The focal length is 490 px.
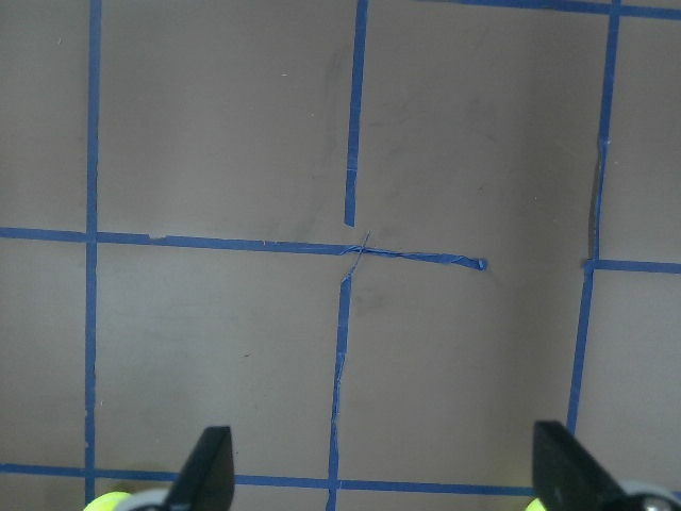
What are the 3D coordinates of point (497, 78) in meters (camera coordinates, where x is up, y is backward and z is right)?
(0.166, -0.457, 0.144)

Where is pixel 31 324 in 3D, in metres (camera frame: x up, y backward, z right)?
(-0.065, -0.478, -0.301)

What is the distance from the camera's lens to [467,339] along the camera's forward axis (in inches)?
19.26

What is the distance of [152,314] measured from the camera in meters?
0.479

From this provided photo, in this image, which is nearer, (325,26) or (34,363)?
(325,26)

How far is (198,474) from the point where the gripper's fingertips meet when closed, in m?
0.063

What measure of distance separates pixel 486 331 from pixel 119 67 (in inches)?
16.79

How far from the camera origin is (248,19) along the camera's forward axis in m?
0.446

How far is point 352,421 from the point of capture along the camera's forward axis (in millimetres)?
498

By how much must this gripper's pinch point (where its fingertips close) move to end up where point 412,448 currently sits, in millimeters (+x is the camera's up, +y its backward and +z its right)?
(-137, -343, 60)

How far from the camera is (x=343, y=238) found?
1.555ft

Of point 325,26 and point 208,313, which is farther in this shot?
point 208,313

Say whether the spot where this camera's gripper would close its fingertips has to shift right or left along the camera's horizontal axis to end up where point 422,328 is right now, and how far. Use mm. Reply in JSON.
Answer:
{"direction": "right", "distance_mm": 68}

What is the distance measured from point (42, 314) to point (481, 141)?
453 mm

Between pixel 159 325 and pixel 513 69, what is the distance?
0.414m

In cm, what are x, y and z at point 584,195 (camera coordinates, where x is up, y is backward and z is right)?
(5.9, -47.3, 23.3)

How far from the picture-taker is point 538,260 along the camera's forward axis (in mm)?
480

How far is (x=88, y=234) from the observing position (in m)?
0.468

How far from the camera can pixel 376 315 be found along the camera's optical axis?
484 mm

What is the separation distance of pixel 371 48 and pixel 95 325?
1.219 feet

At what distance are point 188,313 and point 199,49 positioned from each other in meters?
0.246

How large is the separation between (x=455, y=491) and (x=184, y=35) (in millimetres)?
518

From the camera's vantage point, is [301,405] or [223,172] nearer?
[223,172]

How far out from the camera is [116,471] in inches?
19.66

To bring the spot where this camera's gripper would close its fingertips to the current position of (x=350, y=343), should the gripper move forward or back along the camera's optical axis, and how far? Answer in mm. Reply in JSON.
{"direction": "forward", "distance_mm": 327}
